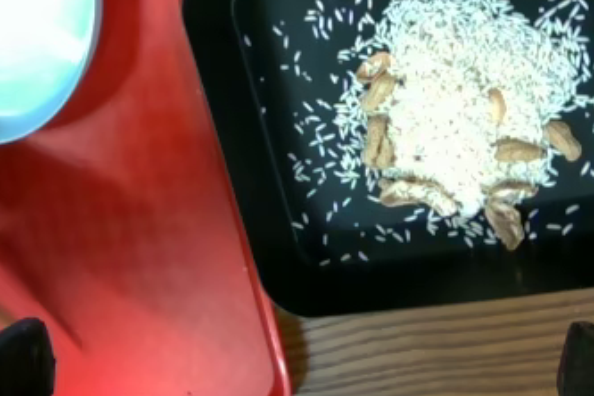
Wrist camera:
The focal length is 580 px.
The sideways correction needed to align the end effector with the red tray at <82, 216> is 14.3 cm to the left.
Only counting the approach direction, the red tray at <82, 216> is forward of the fingertip plane by 24.1 cm.
